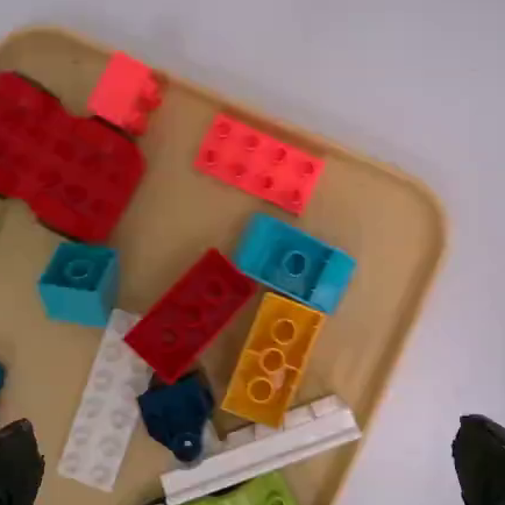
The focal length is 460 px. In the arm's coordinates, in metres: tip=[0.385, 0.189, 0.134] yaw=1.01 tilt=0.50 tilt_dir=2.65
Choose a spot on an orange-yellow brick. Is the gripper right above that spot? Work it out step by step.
Orange-yellow brick: at (275, 357)
Going straight down, the gripper lands at: (258, 356)
Offset right in the image ≈ 0.009 m
Offset up in the image ≈ -0.001 m
Image right, in the arm's axes = (cos(yaw), sin(yaw)) = (cos(1.01), sin(1.01)) = (0.532, 0.847)
Image up, in the arm's axes = (-sin(yaw), cos(yaw)) = (-0.847, 0.532)
Move = offset right × image right + offset up × image up = 0.009 × (0.532, 0.847) + (-0.001) × (-0.847, 0.532) = (0.006, 0.007) m
New position = tip + move = (0.385, 0.189) + (0.006, 0.007) = (0.391, 0.196) m
Distance to move = √(0.006² + 0.007²) = 0.009 m
Lined up (within 0.02 m)? 0.009 < 0.02, so yes
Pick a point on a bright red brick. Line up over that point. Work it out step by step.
Bright red brick: at (261, 162)
Going straight down, the gripper lands at: (258, 356)
Offset right in the image ≈ 0.003 m
Offset up in the image ≈ 0.103 m
Image right, in the arm's axes = (cos(yaw), sin(yaw)) = (cos(1.01), sin(1.01)) = (0.532, 0.847)
Image up, in the arm's axes = (-sin(yaw), cos(yaw)) = (-0.847, 0.532)
Move = offset right × image right + offset up × image up = 0.003 × (0.532, 0.847) + 0.103 × (-0.847, 0.532) = (-0.086, 0.057) m
New position = tip + move = (0.385, 0.189) + (-0.086, 0.057) = (0.299, 0.246) m
Distance to move = √((-0.086)² + 0.057²) = 0.103 m
Lined up to begin with (within 0.02 m)? 0.103 ≥ 0.02, so no
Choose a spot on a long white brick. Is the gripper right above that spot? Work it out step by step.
Long white brick: at (105, 405)
Going straight down, the gripper lands at: (258, 356)
Offset right in the image ≈ -0.083 m
Offset up in the image ≈ -0.027 m
Image right, in the arm's axes = (cos(yaw), sin(yaw)) = (cos(1.01), sin(1.01)) = (0.532, 0.847)
Image up, in the arm's axes = (-sin(yaw), cos(yaw)) = (-0.847, 0.532)
Move = offset right × image right + offset up × image up = -0.083 × (0.532, 0.847) + (-0.027) × (-0.847, 0.532) = (-0.021, -0.085) m
New position = tip + move = (0.385, 0.189) + (-0.021, -0.085) = (0.364, 0.104) m
Distance to move = √((-0.021)² + (-0.085)²) = 0.088 m
Lined up (within 0.02 m)? 0.088 ≥ 0.02, so no
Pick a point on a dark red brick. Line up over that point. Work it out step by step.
Dark red brick: at (190, 315)
Going straight down, the gripper lands at: (258, 356)
Offset right in the image ≈ -0.034 m
Offset up in the image ≈ 0.021 m
Image right, in the arm's axes = (cos(yaw), sin(yaw)) = (cos(1.01), sin(1.01)) = (0.532, 0.847)
Image up, in the arm's axes = (-sin(yaw), cos(yaw)) = (-0.847, 0.532)
Move = offset right × image right + offset up × image up = -0.034 × (0.532, 0.847) + 0.021 × (-0.847, 0.532) = (-0.036, -0.018) m
New position = tip + move = (0.385, 0.189) + (-0.036, -0.018) = (0.349, 0.171) m
Distance to move = √((-0.036)² + (-0.018)²) = 0.040 m
Lined up to begin with (within 0.02 m)? 0.040 ≥ 0.02, so no
